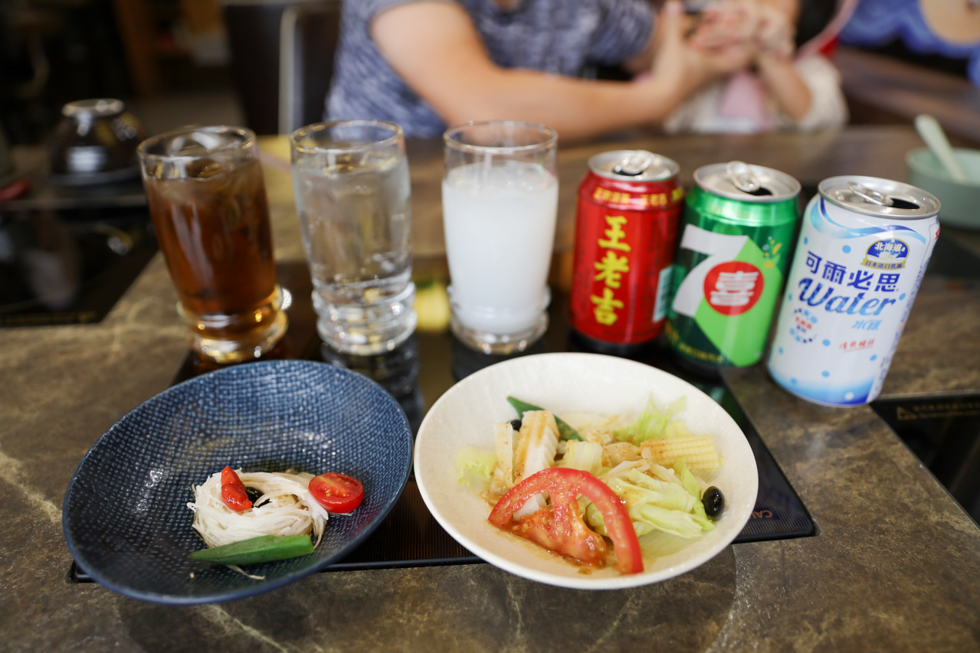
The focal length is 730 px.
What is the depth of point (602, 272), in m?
0.432
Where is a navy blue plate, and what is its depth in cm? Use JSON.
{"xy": [214, 437], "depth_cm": 38.7}
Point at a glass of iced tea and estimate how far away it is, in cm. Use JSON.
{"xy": [214, 238], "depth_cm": 42.1}
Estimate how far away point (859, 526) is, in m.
0.346
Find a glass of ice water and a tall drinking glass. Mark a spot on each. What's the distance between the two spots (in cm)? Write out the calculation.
Glass of ice water: at (357, 232), depth ≈ 44.6 cm
Tall drinking glass: at (499, 230), depth ≈ 42.9 cm
Difference across the image ≈ 8.7 cm
Depth difference = 44.6 - 42.9 = 1.7 cm
Total distance = √(difference across the image² + depth difference²) = √(8.7² + 1.7²) = 8.9 cm
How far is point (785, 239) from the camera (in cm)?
39.3
